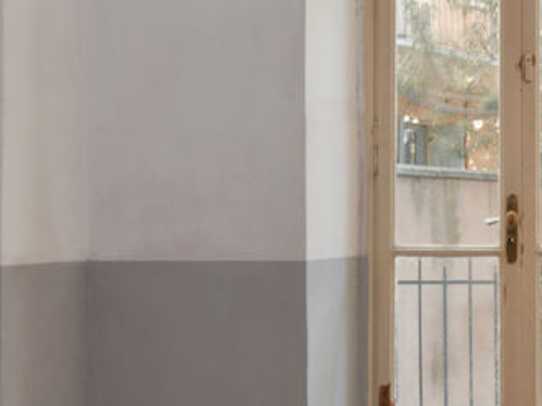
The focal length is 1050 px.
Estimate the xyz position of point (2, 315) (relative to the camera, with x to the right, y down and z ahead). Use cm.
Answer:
(-74, 32, 325)

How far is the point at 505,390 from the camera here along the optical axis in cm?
385

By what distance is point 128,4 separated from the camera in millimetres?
3662

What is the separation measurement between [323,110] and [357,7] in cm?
53

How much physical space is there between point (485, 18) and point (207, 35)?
3.44ft

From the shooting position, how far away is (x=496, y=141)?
12.7 feet

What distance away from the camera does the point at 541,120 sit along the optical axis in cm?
382

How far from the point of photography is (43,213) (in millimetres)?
3469

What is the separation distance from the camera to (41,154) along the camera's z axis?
3.46 m

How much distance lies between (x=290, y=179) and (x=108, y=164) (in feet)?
2.02

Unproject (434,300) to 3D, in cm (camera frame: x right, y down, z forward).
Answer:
(62, 37, 392)

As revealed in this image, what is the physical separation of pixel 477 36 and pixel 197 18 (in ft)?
3.41

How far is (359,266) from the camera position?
12.9ft

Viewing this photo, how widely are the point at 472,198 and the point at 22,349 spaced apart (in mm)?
1631

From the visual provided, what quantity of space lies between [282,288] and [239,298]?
0.15 metres

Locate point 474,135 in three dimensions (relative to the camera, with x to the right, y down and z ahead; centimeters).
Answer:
(76, -26, 389)

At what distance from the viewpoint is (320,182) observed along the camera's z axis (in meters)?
3.60

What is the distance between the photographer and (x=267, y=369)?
11.6 feet
